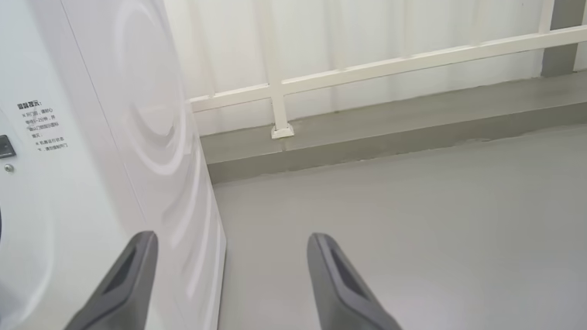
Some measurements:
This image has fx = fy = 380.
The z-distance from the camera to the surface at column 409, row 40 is 1.25m.
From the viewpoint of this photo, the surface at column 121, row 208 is 0.36m away.
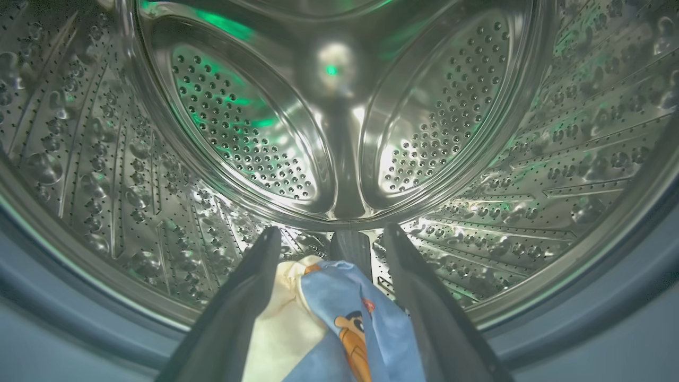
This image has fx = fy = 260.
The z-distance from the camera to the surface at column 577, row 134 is 0.26m.
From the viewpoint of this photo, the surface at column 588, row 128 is 0.26m away.
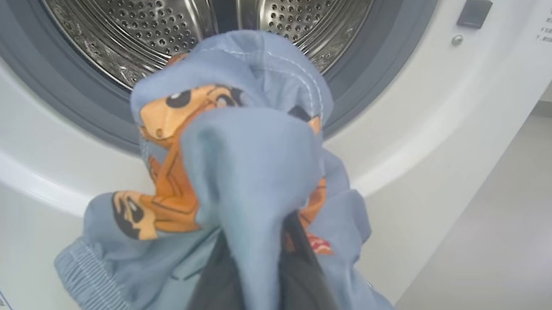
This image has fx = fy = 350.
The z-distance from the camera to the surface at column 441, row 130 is 0.34m.
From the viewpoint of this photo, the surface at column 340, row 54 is 0.33m away.
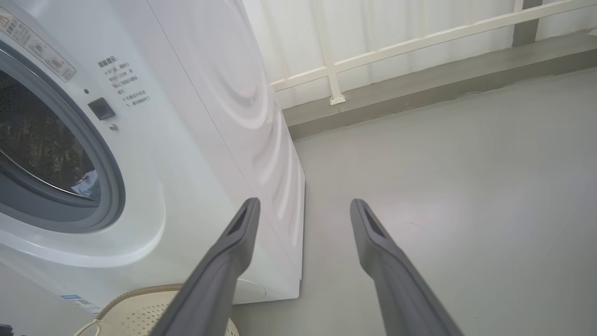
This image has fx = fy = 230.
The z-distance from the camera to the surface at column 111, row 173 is 0.31m.
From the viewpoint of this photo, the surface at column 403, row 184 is 0.66m away.
